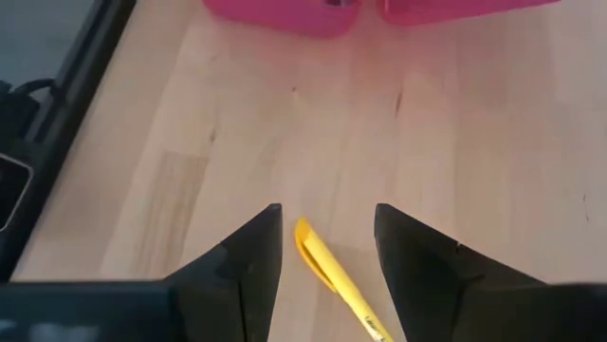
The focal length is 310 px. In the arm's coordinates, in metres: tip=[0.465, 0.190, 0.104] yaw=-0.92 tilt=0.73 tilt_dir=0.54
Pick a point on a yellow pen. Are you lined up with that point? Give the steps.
Yellow pen: at (327, 266)
Going straight down, the gripper lands at: (304, 251)
Error right in the picture: about 0.015 m
Error up in the picture: about -0.009 m
Picture right, in the arm's axes = (cos(yaw), sin(yaw)) = (cos(-0.92), sin(-0.92)) = (0.606, -0.796)
Picture up, in the arm's axes = (-sin(yaw), cos(yaw)) = (0.796, 0.606)
Move = error right * picture right + error up * picture up = 0.015 * (0.606, -0.796) + (-0.009) * (0.796, 0.606) = (0.002, -0.017) m
New position = tip + move = (0.465, 0.190) + (0.002, -0.017) = (0.467, 0.173) m
Distance to move = sqrt(0.002^2 + (-0.017)^2) = 0.017 m
Lined up (within 0.02 m)? 0.017 < 0.02, so yes
